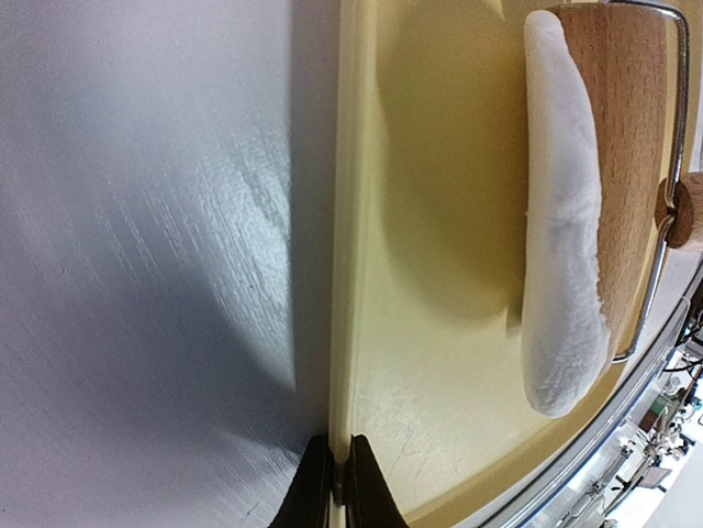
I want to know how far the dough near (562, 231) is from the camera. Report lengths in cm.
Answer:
7.8
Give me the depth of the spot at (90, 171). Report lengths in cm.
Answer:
4.8
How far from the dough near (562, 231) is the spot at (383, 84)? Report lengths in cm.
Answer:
5.4
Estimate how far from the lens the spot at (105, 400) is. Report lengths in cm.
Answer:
6.2
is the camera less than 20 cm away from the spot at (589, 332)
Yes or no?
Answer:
Yes
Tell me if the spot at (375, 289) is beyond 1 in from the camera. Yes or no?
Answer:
Yes
